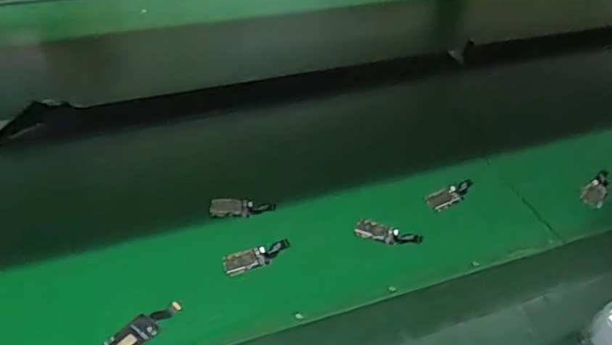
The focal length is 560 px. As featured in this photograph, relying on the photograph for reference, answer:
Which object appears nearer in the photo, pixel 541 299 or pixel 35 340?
pixel 35 340

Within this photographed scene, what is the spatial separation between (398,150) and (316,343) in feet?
1.928

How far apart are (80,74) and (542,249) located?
1014 mm

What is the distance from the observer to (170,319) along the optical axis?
16.78 inches

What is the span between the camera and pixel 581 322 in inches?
17.46

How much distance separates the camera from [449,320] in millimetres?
434

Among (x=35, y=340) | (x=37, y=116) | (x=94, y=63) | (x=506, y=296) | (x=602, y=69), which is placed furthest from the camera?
(x=94, y=63)

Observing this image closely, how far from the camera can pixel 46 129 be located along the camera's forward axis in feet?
1.967

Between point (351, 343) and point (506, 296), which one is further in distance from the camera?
point (506, 296)

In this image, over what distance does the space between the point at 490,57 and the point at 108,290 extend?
700 mm

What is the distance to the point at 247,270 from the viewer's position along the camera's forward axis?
0.468 m

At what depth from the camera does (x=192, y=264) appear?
47.0cm

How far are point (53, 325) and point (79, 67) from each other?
0.884 metres

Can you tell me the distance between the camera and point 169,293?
447 millimetres

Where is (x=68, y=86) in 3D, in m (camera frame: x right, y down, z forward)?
(-0.508, -0.184, 1.191)

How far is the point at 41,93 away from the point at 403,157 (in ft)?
2.508

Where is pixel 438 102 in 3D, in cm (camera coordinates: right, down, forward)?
(22.2, -11.8, 94.0)

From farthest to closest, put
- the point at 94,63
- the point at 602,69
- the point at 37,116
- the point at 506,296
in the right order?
1. the point at 94,63
2. the point at 602,69
3. the point at 37,116
4. the point at 506,296

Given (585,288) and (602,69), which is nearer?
(585,288)

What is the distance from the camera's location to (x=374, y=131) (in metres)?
0.931

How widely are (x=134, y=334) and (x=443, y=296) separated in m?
0.242

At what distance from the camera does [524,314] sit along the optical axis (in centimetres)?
44.6

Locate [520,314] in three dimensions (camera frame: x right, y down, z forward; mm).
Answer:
(172, 114, 447)
